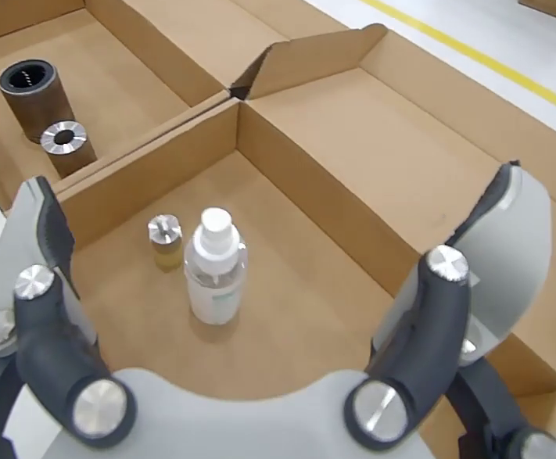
Input: Estimate how far from the lens point column 425, row 437 is. Tell me briefly.
Output: Approximately 29.0 centimetres.
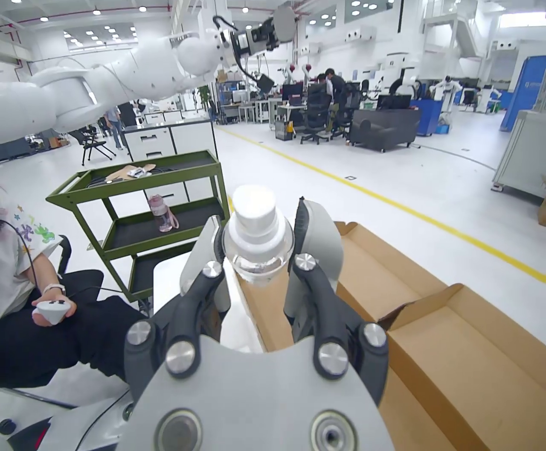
Input: Estimate how far from the lens point column 311, row 186 is. Tell me briefly.
Output: Approximately 222.9 centimetres.
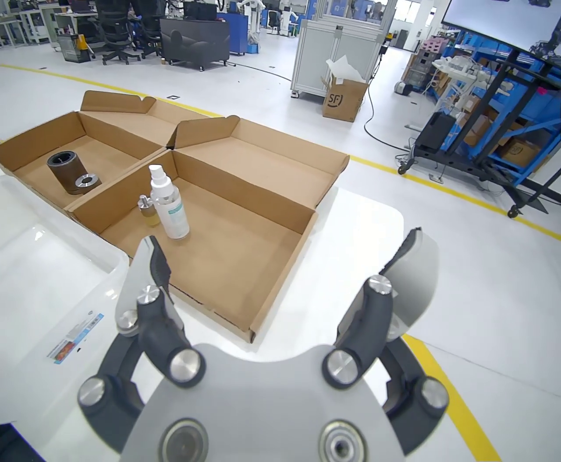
Input: Estimate how far from the lens point column 351, row 42 is. Tell me briefly.
Output: Approximately 182.1 centimetres.
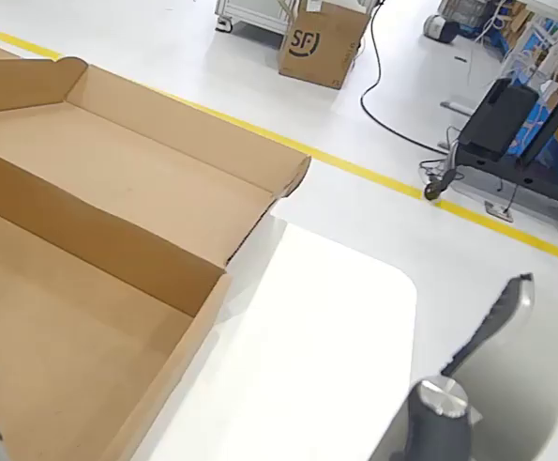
Input: Estimate how far from the lens point column 67, row 302 is. Tell me briefly.
Output: Approximately 35.1 centimetres.
